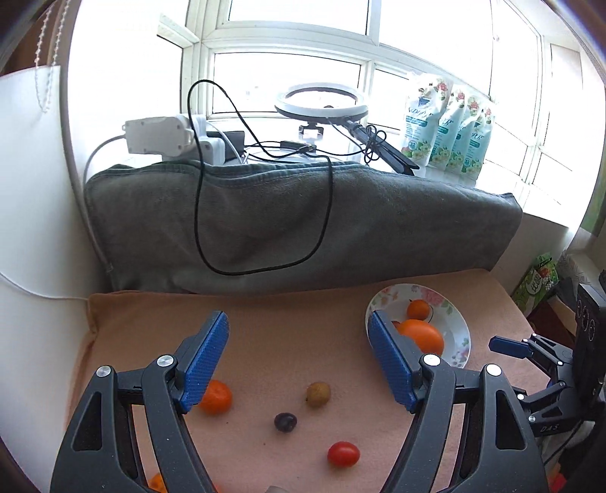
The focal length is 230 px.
**Question:** Camera-to-spot at 444,282 range?
**Answer:** 399 millimeters.

**Question:** Work out how much farther the spot at 361,199 lies from the camera than the longan at pixel 318,393 does.
**Answer:** 58 millimeters.

**Question:** Relative to the tangerine at pixel 216,396, how far back does the spot at 263,89 sit?
**Answer:** 614 millimeters.

**Question:** Tell me the distance from the camera to the spot at 219,334.
**Answer:** 101 millimeters.

